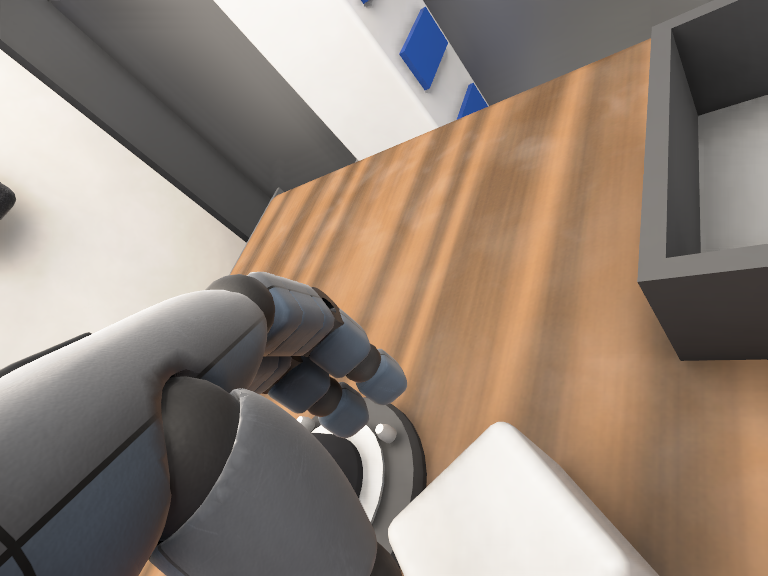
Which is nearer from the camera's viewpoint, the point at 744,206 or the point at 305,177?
the point at 744,206

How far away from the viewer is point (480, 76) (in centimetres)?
123.5

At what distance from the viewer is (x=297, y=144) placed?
165.9cm

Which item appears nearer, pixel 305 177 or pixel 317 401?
pixel 317 401

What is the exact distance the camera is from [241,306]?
10.1 centimetres

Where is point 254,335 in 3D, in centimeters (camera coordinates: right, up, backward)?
(-2.6, -1.0, -9.7)

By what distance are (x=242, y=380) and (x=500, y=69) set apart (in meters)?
1.286

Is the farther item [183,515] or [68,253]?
[68,253]

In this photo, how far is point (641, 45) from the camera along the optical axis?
0.312m

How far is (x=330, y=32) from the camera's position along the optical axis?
2.945 feet

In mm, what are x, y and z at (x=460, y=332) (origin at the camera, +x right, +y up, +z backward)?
(43, -25, -268)

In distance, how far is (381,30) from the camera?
90.8 cm

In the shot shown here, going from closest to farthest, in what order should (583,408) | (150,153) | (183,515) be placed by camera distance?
(183,515), (583,408), (150,153)

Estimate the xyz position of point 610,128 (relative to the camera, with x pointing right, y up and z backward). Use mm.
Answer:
(135, 95, -286)

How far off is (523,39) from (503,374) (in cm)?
111.7

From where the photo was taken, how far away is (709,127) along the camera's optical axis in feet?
0.780

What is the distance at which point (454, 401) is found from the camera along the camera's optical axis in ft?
0.799

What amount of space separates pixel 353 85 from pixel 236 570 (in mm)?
1024

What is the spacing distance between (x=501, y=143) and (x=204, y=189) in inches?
63.96

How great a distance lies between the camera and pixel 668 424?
0.177 metres

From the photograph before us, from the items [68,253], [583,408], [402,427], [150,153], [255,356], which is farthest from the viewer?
[150,153]

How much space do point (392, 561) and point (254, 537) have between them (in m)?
0.031

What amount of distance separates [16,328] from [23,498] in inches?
59.88
